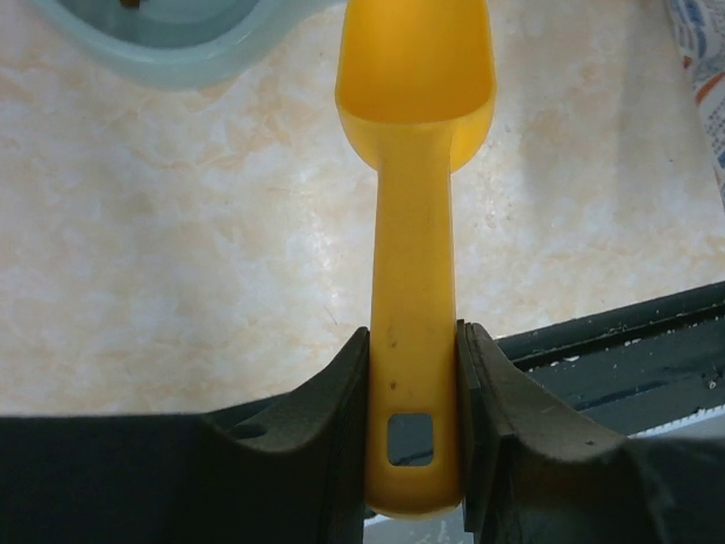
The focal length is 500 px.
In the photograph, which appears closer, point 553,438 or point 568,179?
point 553,438

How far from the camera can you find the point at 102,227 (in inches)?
13.62

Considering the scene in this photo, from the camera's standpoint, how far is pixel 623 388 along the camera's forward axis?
472 mm

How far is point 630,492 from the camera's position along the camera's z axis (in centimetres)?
3.5

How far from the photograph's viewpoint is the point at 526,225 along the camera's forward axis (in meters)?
0.39

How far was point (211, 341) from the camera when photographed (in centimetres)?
38.9

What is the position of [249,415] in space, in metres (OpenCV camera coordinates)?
(-0.090, 0.116, 0.420)

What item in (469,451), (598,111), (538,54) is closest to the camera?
(469,451)

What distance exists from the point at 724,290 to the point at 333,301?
387 mm

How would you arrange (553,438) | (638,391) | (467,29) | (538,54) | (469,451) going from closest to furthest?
(553,438)
(469,451)
(467,29)
(538,54)
(638,391)

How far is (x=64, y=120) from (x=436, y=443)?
12.27 inches

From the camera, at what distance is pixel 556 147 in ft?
1.21

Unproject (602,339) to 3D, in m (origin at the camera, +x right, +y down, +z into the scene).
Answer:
(0.227, 0.064, 0.454)

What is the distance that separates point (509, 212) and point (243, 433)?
345mm

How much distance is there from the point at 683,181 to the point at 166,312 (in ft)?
1.39

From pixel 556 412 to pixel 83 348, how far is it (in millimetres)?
372

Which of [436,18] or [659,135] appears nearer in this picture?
[436,18]

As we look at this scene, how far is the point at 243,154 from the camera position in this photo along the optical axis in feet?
1.12

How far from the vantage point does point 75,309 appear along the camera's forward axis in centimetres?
36.4

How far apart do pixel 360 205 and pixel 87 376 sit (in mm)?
232

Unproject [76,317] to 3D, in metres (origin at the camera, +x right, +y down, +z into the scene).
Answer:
(-0.194, 0.031, 0.366)

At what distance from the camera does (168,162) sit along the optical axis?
33.6cm

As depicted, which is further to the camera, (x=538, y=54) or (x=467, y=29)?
(x=538, y=54)
